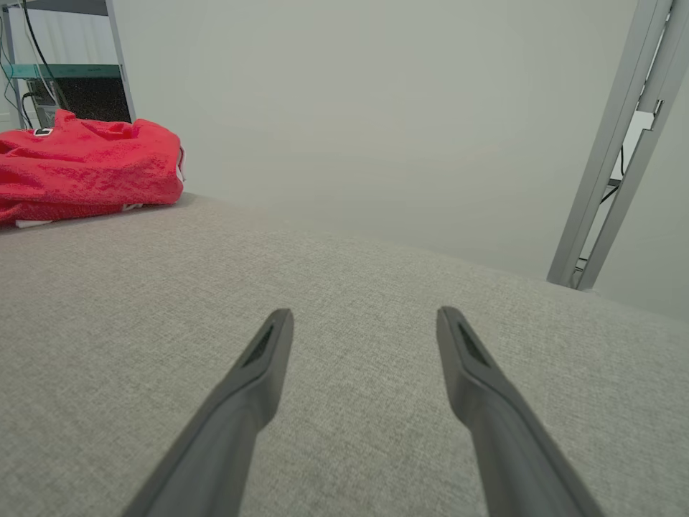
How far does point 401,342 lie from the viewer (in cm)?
18.2

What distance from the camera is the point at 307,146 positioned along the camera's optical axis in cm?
69.0

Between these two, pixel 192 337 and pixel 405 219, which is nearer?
pixel 192 337

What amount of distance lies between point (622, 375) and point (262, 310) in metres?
0.195

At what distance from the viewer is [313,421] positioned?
5.31 inches

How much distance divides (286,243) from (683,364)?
0.279 metres

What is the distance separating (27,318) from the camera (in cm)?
19.2

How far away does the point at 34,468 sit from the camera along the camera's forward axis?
11.6 centimetres

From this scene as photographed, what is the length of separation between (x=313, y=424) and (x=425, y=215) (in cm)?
52.3

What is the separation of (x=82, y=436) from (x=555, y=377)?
0.669 feet

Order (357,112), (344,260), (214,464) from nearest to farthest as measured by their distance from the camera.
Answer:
(214,464) < (344,260) < (357,112)

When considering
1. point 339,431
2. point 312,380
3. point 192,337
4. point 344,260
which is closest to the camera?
point 339,431

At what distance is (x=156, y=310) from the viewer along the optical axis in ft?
0.657

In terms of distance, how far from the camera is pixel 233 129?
0.765 meters

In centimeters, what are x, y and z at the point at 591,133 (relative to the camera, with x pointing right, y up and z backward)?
(32.1, 16.3, -45.5)

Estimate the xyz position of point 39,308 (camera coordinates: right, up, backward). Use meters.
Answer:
(-0.173, -0.028, -0.201)

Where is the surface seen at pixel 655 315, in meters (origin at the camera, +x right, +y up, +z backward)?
(0.226, -0.041, -0.240)

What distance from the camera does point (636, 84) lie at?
41.7cm

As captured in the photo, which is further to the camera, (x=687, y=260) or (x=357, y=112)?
(x=357, y=112)

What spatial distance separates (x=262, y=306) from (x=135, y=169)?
0.240 m

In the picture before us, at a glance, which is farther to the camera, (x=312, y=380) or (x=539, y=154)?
(x=539, y=154)

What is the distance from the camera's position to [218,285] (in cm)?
22.7

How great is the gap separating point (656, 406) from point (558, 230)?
42.0 centimetres
